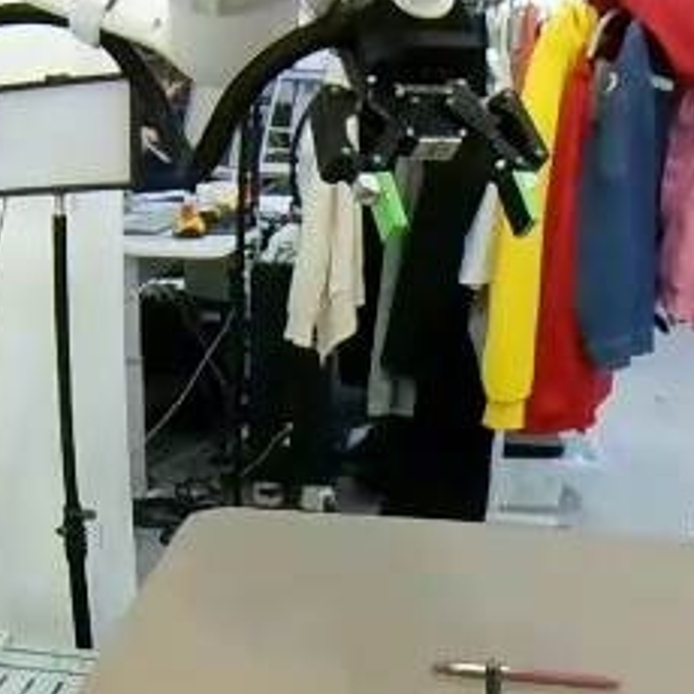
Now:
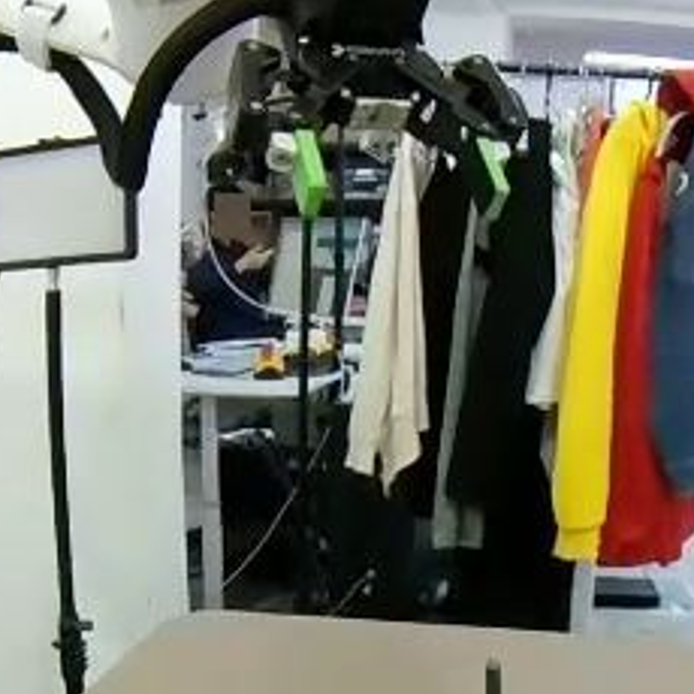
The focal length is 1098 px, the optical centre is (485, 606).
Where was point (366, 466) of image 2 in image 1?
[304, 338]
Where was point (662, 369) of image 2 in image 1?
[586, 255]
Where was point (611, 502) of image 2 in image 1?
[535, 378]
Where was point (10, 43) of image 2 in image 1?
[60, 21]
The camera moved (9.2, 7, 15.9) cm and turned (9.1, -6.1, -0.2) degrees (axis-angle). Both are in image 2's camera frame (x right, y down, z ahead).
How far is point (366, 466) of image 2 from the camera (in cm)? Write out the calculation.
In image 1: (304, 338)
Lens distortion: too large to triangulate
Estimated depth ≈ 194.2 cm
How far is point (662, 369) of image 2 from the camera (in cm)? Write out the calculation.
In image 1: (586, 255)
Lens distortion: too large to triangulate
Estimated depth ≈ 178.4 cm
